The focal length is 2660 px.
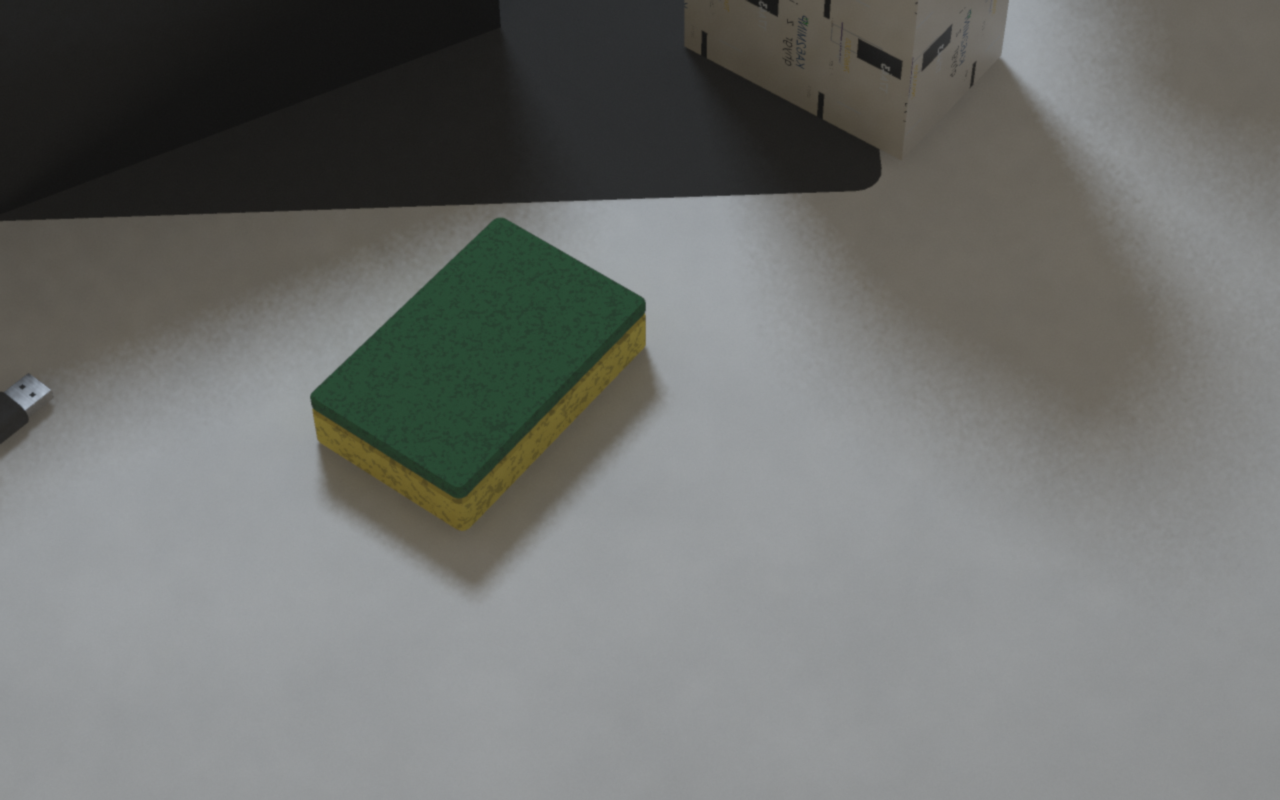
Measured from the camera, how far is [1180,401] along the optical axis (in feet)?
2.994

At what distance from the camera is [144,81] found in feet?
3.138

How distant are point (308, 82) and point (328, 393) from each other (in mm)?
163

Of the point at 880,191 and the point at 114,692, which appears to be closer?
the point at 114,692

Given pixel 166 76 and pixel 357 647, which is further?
pixel 166 76

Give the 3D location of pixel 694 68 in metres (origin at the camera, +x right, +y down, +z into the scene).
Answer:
(0.021, -0.126, 1.012)

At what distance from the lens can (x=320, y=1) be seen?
97.0 cm

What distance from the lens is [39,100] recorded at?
0.938 meters

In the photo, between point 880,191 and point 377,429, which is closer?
point 377,429

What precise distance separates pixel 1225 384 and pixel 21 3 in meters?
0.432

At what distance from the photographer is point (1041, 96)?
1.002 meters

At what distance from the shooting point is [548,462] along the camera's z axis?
89.8 cm

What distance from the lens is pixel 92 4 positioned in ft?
3.014

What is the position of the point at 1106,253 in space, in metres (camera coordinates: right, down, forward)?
(0.167, -0.053, 0.954)

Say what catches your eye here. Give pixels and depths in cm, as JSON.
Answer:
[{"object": "plug", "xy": [21, 404], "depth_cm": 90.7}]

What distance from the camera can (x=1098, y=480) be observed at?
35.12 inches

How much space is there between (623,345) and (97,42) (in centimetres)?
21.4

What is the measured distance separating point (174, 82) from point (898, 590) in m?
0.324
